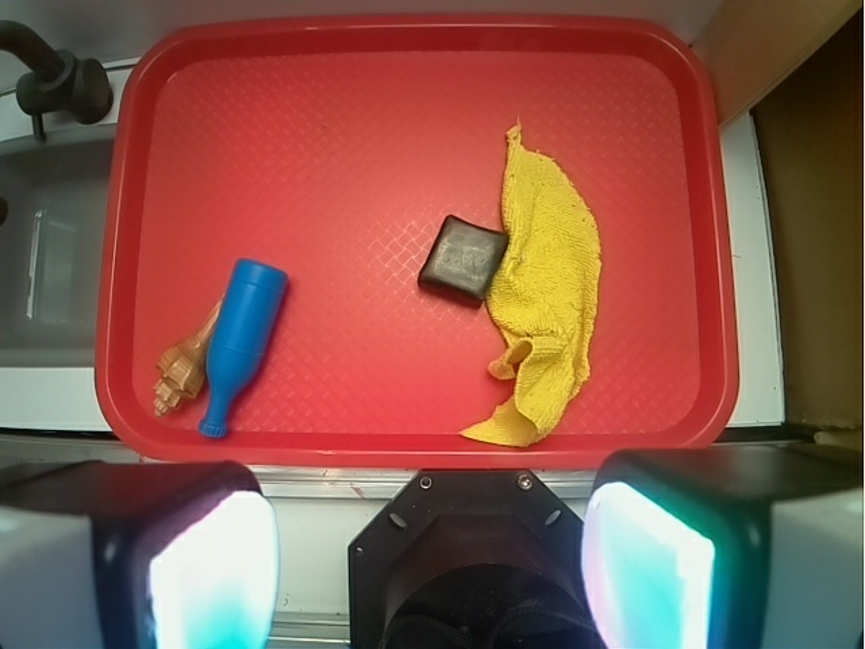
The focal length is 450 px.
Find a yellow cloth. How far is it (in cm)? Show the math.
Position in the image: (548, 296)
Edges: (519, 447), (560, 168)
Apparent size = √((560 − 519)² + (447 − 168)²) = 282 px
Actual size ≈ 19.2 cm
Depth = focal length × actual size / apparent size = 450 × 19.2 / 282 = 30.6 cm
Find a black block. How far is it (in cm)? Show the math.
Position in the image: (464, 256)
Edges: (431, 247), (493, 275)
Apparent size = √((493 − 431)² + (275 − 247)²) = 68 px
Actual size ≈ 4.4 cm
Depth = focal length × actual size / apparent size = 450 × 4.4 / 68 = 29.1 cm
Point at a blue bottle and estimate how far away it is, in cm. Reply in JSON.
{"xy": [241, 340], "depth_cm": 27.7}
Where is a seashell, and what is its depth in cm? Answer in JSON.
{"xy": [187, 367], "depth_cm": 28.7}
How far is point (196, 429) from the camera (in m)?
0.299
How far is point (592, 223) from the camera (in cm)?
30.2
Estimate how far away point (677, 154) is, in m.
0.310
